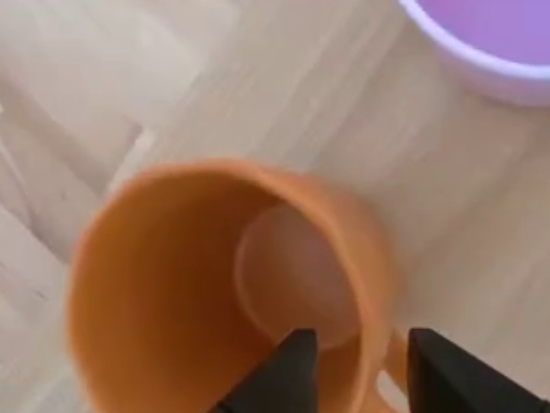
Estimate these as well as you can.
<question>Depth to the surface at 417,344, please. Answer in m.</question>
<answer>0.098 metres</answer>
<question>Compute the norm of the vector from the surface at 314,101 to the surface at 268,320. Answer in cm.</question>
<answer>8.9 centimetres</answer>
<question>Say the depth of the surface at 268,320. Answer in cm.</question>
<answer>23.8 centimetres</answer>
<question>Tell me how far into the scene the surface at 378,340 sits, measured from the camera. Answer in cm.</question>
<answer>14.2 centimetres</answer>
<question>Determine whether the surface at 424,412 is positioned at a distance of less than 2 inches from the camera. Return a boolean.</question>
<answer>False</answer>
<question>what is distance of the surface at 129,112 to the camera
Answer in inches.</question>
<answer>12.4 inches</answer>
